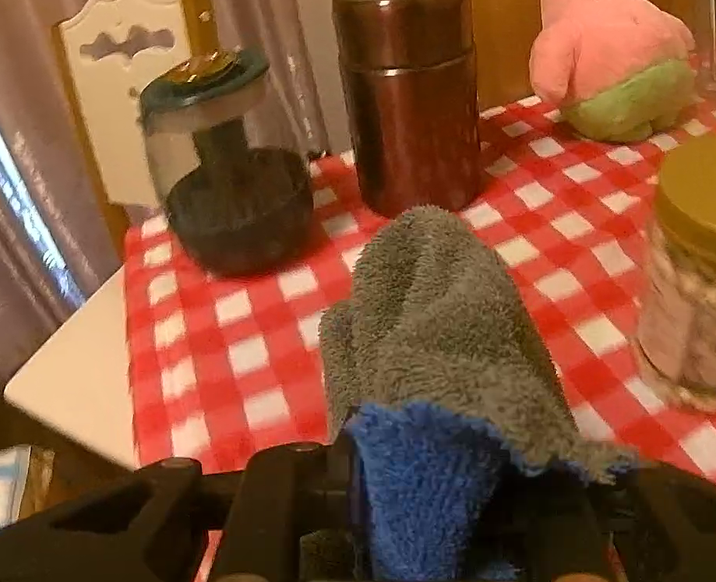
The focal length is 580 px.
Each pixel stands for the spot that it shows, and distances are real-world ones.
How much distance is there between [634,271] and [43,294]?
150.8cm

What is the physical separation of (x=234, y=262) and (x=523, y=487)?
38.9cm

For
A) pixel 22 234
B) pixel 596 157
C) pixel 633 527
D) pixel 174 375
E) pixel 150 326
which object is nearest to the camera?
pixel 633 527

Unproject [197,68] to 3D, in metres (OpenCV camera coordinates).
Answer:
(-0.122, -0.163, 0.399)

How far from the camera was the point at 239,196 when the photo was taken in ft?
1.454

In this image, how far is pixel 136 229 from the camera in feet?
1.854

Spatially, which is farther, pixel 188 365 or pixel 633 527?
pixel 188 365

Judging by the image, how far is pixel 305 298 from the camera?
1.454ft

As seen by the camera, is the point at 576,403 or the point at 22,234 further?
the point at 22,234

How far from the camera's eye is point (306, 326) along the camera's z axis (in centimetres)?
41.9

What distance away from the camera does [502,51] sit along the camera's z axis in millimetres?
584

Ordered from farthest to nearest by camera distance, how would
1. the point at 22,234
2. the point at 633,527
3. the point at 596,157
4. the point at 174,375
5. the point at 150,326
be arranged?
the point at 22,234
the point at 596,157
the point at 150,326
the point at 174,375
the point at 633,527

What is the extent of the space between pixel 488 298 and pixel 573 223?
0.367 meters

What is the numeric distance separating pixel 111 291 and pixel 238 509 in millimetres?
1090

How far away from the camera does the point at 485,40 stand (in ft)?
1.876

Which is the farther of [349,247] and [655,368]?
[349,247]

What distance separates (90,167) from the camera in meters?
1.029

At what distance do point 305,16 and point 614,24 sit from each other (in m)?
0.893

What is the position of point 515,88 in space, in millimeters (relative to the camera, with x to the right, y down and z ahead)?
(176, -231, 616)

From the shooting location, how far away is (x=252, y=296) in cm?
45.6

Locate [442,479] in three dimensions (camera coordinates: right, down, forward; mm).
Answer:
(13, 30, 89)

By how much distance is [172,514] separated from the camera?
0.266ft

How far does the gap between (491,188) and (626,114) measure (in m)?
0.151
